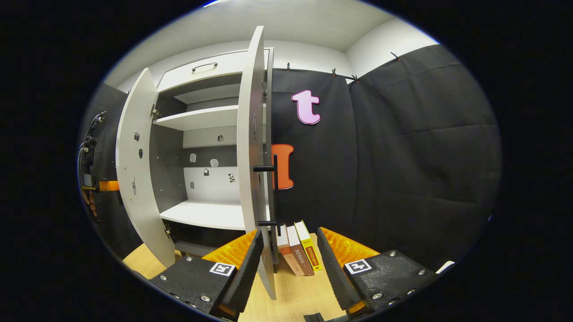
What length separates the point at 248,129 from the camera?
0.160m

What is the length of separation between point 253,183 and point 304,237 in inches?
16.28

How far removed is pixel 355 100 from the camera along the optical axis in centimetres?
91.4

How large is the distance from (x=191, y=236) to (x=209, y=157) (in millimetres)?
467

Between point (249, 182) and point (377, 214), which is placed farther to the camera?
point (377, 214)

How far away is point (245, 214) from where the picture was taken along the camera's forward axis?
166 mm

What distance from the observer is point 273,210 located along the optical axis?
420 millimetres

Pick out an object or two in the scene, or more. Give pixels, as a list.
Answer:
- cabinet [210,118]

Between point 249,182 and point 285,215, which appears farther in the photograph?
point 285,215

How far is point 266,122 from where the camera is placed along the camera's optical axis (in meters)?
0.412

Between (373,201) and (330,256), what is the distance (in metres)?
0.923

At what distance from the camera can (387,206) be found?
0.676 metres

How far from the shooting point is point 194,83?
1.149ft

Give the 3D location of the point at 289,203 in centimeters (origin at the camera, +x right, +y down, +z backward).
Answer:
(1.7, 28.0, -88.2)

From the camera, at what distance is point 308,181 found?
2.926 ft

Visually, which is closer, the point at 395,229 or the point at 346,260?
the point at 346,260

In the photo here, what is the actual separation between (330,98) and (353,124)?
0.277 meters

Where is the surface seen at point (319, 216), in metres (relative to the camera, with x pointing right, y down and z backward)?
(0.225, 0.410, -0.914)
